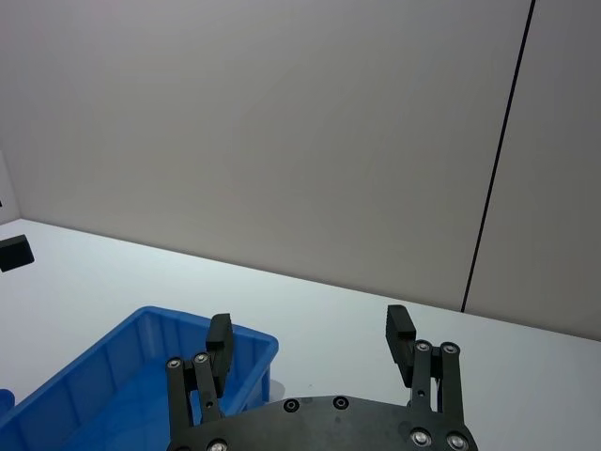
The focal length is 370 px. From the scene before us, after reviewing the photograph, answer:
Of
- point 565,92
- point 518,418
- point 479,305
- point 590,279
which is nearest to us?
point 518,418

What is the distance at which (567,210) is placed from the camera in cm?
46.2

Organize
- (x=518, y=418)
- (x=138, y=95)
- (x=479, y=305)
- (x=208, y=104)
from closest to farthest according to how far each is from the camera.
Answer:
(x=518, y=418)
(x=479, y=305)
(x=208, y=104)
(x=138, y=95)

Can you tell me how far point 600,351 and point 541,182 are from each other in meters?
0.238

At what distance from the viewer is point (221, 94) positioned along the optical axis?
583 mm

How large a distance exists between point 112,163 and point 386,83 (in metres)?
0.531

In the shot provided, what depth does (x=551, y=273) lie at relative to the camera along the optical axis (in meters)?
0.496

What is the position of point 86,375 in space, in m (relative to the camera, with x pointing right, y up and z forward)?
(-0.208, -0.147, 0.360)

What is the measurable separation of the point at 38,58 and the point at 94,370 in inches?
24.56

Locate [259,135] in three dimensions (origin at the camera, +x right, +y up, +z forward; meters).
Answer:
(-0.061, 0.143, 0.584)

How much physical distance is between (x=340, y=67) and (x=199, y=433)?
1.631ft

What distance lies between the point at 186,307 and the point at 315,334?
0.202 meters

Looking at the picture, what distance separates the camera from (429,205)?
1.724 feet

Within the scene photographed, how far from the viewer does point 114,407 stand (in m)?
0.386

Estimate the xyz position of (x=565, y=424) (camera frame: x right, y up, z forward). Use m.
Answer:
(0.280, -0.208, 0.384)

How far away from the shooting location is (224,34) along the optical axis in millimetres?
547

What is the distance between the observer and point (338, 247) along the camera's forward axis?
0.602 m

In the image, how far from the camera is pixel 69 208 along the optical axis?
31.64 inches

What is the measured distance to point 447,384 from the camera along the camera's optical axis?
127 millimetres

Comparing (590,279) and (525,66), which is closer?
(525,66)

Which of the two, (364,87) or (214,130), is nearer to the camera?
(364,87)

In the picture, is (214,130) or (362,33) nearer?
(362,33)

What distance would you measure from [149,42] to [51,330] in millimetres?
461
